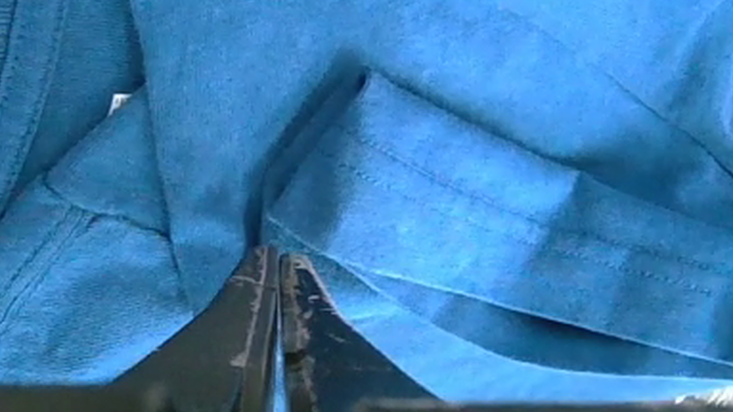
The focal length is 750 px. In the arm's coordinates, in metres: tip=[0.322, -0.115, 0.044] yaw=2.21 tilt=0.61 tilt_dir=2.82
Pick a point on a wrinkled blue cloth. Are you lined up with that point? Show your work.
Wrinkled blue cloth: at (469, 16)
Going straight down, the gripper lands at: (233, 224)
Offset right in the picture ≈ 0.059 m
Offset up in the picture ≈ 0.039 m
Picture right, in the arm's axes = (cos(yaw), sin(yaw)) = (cos(2.21), sin(2.21)) = (-0.597, 0.803)
Picture up, in the arm's axes = (-sin(yaw), cos(yaw)) = (-0.803, -0.597)
Move = offset right · picture right + offset up · picture up = 0.059 · (-0.597, 0.803) + 0.039 · (-0.803, -0.597) = (-0.067, 0.024) m
New position = tip + move = (0.322, -0.115) + (-0.067, 0.024) = (0.255, -0.091) m
Length of the move = √((-0.067)² + 0.024²) = 0.071 m
Lined up (within 0.02 m)? 0.071 ≥ 0.02, so no
